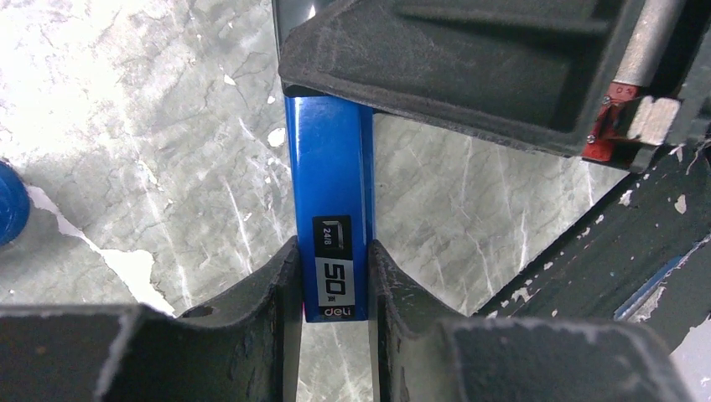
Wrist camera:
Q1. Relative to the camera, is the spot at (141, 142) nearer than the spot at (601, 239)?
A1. Yes.

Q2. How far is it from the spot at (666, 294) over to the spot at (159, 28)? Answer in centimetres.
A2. 29.8 centimetres.

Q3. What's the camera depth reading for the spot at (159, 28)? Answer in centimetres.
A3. 13.5 centimetres.

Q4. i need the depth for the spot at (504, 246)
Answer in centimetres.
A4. 18.8 centimetres.

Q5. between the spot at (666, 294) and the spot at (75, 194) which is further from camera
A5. The spot at (666, 294).

